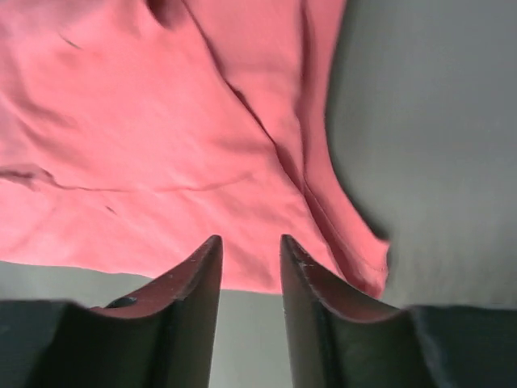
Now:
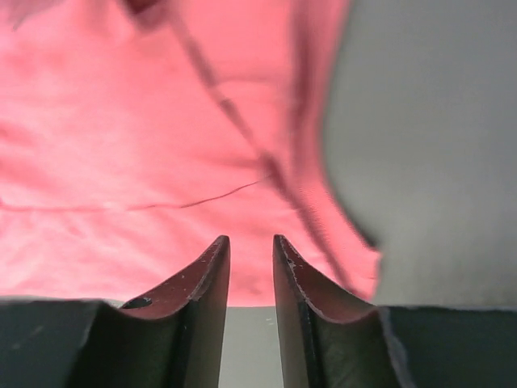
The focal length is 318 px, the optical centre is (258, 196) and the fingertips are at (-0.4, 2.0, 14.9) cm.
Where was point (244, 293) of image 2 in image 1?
[256, 278]
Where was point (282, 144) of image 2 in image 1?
[288, 132]
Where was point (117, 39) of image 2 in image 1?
[144, 34]
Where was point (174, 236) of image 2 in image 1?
[193, 218]
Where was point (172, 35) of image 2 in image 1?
[190, 31]
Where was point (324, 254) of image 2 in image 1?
[329, 242]
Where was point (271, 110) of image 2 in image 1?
[278, 100]
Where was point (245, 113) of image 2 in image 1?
[254, 103]
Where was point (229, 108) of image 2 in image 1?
[240, 98]
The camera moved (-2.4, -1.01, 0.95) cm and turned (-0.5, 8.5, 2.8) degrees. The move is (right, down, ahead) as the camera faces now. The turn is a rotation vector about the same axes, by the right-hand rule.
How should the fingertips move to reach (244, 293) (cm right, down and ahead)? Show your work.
Same point in image 1: (256, 278)
Lens distortion: small
With the camera's turn undone = (256, 278) rotated by (0.5, -8.5, -2.8) degrees = (213, 277)
Shift in x = 213 − 244 = -31 px
Pixels from centre = 213 − 258 = -45 px
Depth = (focal length × move right − pixels from centre × move ahead) ÷ shift = (318 × (-2.4) − (-45) × 0.95) ÷ (-31) = (-763.2 − (-42.75)) ÷ (-31) = -720.45 ÷ (-31) = 23.2 cm
Right of the camera = (x − centre x) × depth ÷ focal length = (244 − 258) × 23.2 ÷ 318 = -1.0 cm
Down from the camera = (y − centre y) × depth ÷ focal length = (293 − 196) × 23.2 ÷ 318 = 7.1 cm
From the fingertips = (right, down, depth) − fingertips = (-1.0, 7.1, 23.2) − (-0.4, 2.0, 14.9) = (-0.6, 5.1, 8.3) cm
Between the fingers? no
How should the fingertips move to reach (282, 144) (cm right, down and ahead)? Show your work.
Same point in image 1: (288, 132)
Lens distortion: small
With the camera's turn undone = (288, 132) rotated by (0.5, -8.5, -2.8) degrees = (238, 129)
Shift in x = 238 − 282 = -44 px
Pixels from centre = 238 − 258 = -20 px
Depth = (focal length × move right − pixels from centre × move ahead) ÷ shift = (318 × (-2.4) − (-20) × 0.95) ÷ (-44) = (-763.2 − (-19)) ÷ (-44) = -744.2 ÷ (-44) = 16.9 cm
Right of the camera = (x − centre x) × depth ÷ focal length = (282 − 258) × 16.9 ÷ 318 = 1.3 cm
Down from the camera = (y − centre y) × depth ÷ focal length = (144 − 196) × 16.9 ÷ 318 = -2.8 cm
From the fingertips = (right, down, depth) − fingertips = (1.3, -2.8, 16.9) − (-0.4, 2.0, 14.9) = (1.7, -4.8, 2.0) cm
Between the fingers? no
